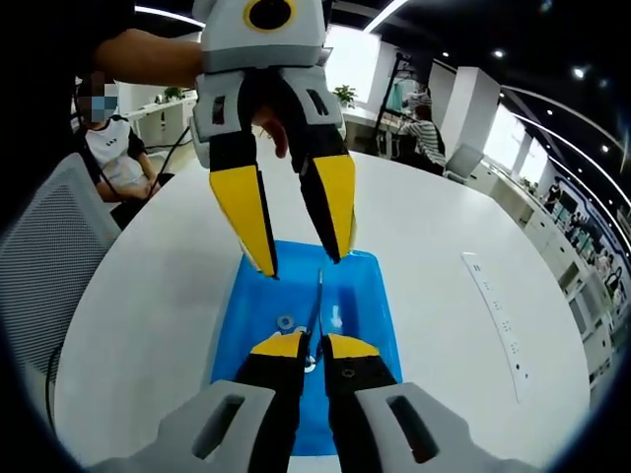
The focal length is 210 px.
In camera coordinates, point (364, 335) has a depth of 17 centimetres.
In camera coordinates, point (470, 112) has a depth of 249 centimetres.
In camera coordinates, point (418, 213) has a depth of 40 centimetres.
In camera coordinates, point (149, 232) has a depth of 23 centimetres.
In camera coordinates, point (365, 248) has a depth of 28 centimetres.
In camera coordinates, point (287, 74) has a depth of 10 centimetres.
